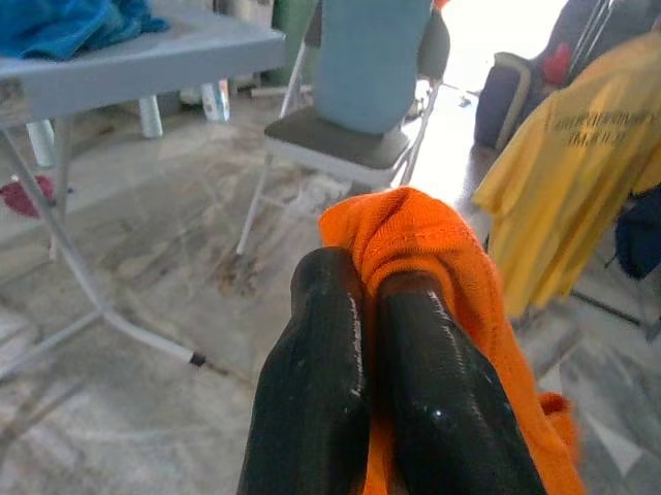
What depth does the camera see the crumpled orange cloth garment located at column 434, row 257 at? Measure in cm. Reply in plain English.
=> Its depth is about 8.7 cm.
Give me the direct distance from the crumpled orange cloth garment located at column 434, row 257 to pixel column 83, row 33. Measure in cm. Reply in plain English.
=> About 43.8 cm apart.
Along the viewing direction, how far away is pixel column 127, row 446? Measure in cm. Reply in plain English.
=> That's 82.0 cm.
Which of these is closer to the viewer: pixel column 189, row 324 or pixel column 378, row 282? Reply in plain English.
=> Going with pixel column 378, row 282.
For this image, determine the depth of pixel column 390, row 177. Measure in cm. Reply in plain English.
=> Looks like 105.7 cm.
